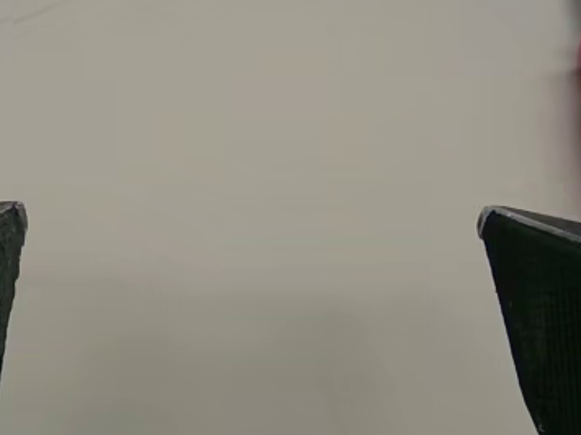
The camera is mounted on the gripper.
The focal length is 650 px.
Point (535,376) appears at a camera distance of 8.5 centimetres.
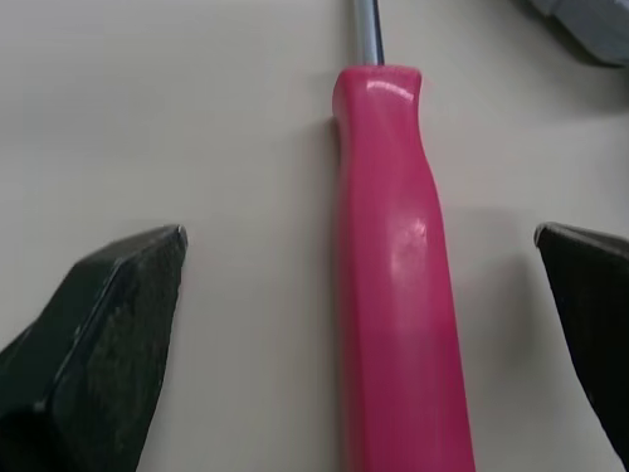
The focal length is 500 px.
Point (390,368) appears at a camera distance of 8.0 centimetres.
